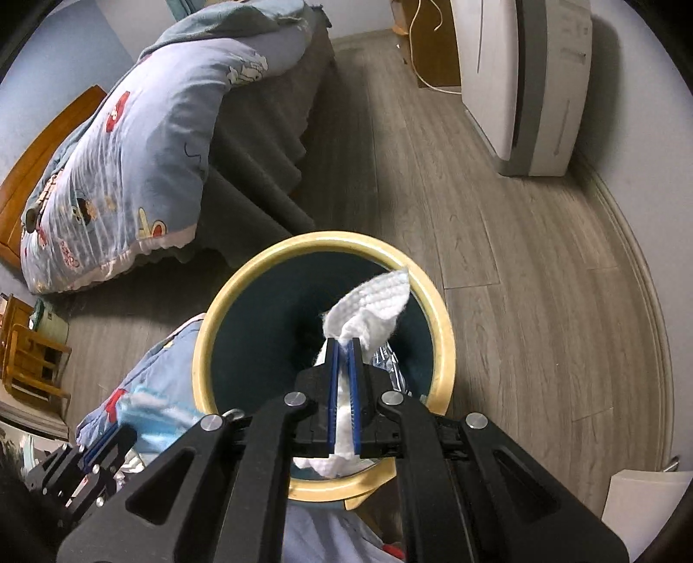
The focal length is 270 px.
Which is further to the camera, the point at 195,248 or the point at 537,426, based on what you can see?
the point at 195,248

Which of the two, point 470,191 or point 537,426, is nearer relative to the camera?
point 537,426

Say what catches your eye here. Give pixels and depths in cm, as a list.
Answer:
- white paper towel (373,308): 11.5 cm
- grey plank floor (520,269): 45.8 cm

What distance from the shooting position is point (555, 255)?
1.452 ft

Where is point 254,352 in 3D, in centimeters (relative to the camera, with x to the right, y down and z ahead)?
(-11.7, 9.1, 33.0)

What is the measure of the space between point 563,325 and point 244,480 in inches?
22.07

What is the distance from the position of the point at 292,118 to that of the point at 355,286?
514 mm

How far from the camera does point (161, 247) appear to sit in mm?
252

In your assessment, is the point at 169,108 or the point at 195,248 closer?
the point at 169,108

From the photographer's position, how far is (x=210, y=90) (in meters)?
0.214

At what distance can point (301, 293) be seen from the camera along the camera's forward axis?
1.103 ft

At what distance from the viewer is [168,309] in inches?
26.62

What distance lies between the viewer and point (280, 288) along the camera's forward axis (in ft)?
1.040

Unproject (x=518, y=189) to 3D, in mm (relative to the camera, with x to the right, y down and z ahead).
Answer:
(448, -242, 542)

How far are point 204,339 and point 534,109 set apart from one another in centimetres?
74.0

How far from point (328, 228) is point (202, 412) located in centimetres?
50.7

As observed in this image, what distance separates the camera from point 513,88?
357 mm

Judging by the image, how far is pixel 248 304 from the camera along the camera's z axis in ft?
0.992
